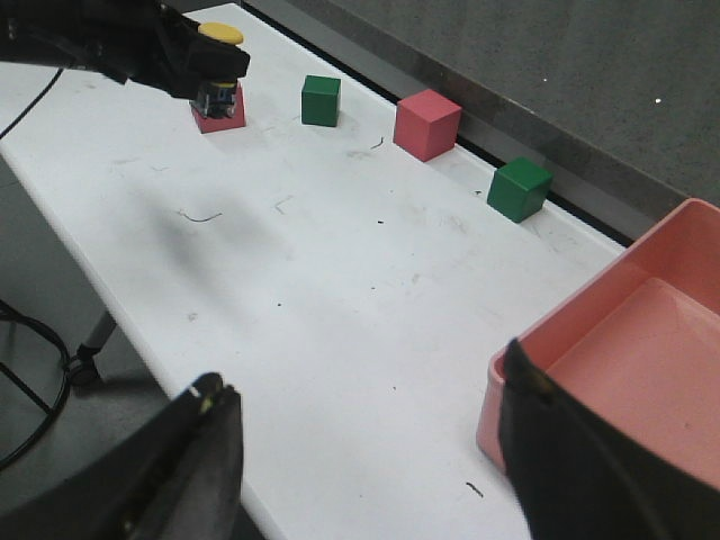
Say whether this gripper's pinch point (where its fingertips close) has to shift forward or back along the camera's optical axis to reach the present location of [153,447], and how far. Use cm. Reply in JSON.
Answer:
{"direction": "back", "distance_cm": 3.4}

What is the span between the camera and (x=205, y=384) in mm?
106

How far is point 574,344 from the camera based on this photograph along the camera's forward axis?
510mm

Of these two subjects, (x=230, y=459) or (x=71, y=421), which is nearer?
(x=230, y=459)

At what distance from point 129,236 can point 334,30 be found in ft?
1.561

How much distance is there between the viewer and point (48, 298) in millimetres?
1442

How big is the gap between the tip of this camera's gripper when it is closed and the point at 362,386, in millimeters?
370

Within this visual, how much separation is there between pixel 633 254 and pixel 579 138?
0.183 m

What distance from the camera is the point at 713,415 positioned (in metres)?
0.470

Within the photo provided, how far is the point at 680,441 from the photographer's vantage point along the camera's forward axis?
452 mm

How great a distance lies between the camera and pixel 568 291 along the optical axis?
1.869 ft

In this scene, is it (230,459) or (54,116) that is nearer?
(230,459)

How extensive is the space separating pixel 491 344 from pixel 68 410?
1076 mm

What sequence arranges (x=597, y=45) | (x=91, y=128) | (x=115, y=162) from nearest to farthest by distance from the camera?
(x=597, y=45) → (x=115, y=162) → (x=91, y=128)

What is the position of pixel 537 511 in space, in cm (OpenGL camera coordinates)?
(3.1, -4.4, -9.6)

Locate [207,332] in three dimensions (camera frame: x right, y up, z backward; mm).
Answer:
(-136, -69, -506)

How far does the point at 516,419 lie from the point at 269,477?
1.163ft

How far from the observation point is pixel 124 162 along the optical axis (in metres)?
0.675

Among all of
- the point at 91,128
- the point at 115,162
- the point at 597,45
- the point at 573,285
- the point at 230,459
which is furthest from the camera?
the point at 91,128

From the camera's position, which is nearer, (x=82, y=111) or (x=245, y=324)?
(x=245, y=324)

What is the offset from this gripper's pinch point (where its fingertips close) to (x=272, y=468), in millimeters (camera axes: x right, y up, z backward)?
(-66, -128, -306)

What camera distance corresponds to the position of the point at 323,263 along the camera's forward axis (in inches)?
22.79

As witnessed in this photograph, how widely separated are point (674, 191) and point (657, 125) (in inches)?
3.84

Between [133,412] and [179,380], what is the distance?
34.78 inches

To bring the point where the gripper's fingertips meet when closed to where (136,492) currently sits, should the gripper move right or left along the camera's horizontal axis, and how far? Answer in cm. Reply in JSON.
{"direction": "left", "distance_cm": 3.1}

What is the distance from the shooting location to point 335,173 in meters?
0.692

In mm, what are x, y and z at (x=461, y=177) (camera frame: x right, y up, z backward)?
(134, 101, -704)
